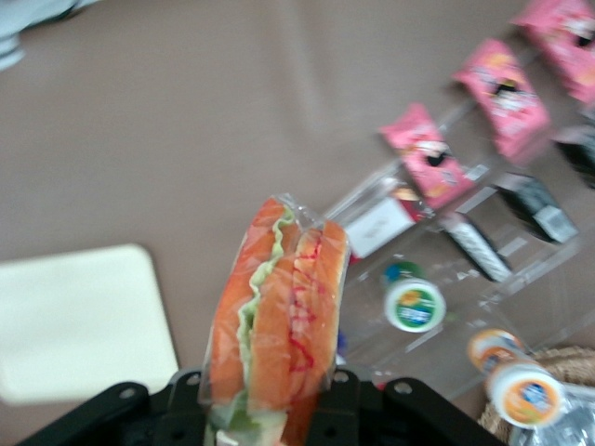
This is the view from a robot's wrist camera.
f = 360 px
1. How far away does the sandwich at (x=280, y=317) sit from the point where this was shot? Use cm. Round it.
11
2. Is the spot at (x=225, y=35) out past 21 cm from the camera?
yes
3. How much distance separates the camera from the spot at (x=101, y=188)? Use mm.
581
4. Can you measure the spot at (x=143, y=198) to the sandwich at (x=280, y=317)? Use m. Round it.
0.53
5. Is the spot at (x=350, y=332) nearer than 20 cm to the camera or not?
no
